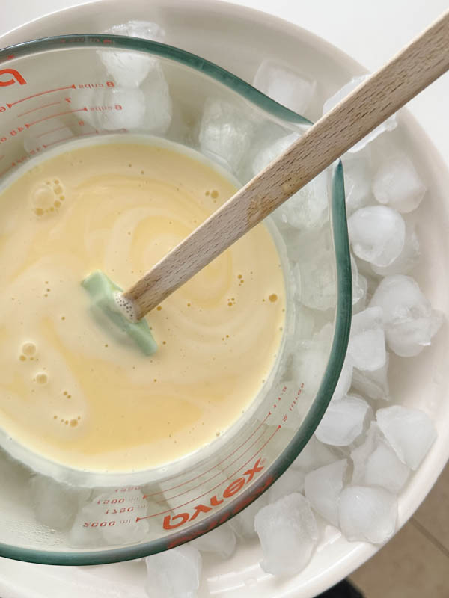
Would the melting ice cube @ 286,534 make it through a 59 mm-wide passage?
yes
